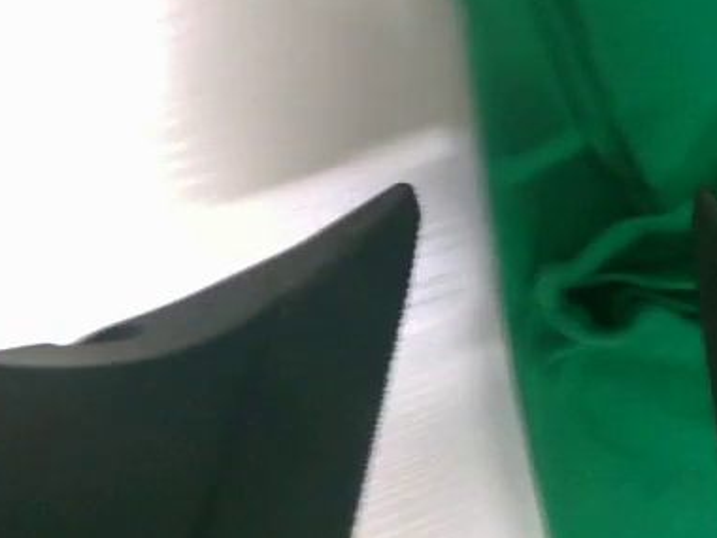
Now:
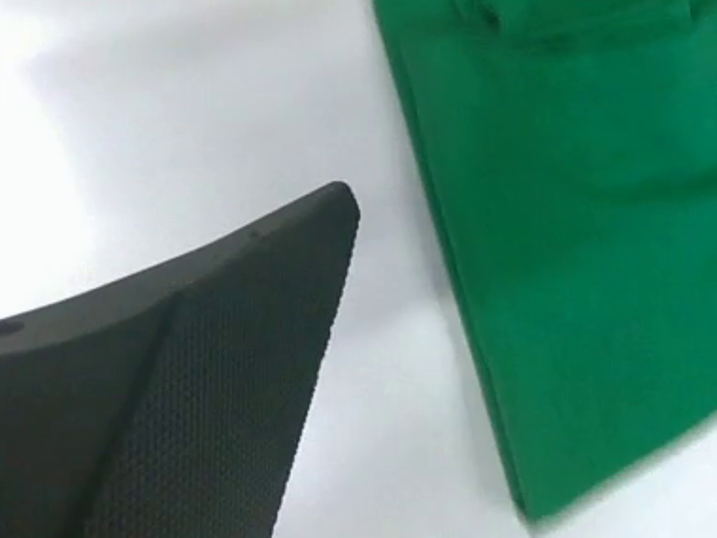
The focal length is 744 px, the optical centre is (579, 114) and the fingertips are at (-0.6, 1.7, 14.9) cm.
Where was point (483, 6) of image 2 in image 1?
[631, 146]
